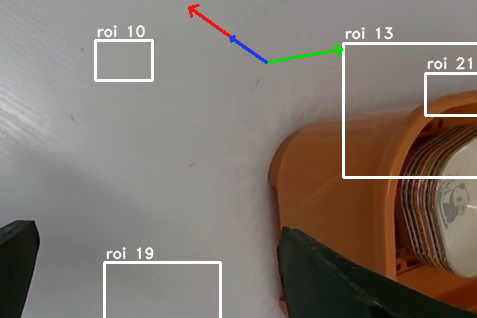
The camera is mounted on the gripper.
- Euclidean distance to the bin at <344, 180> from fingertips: 23.9 centimeters
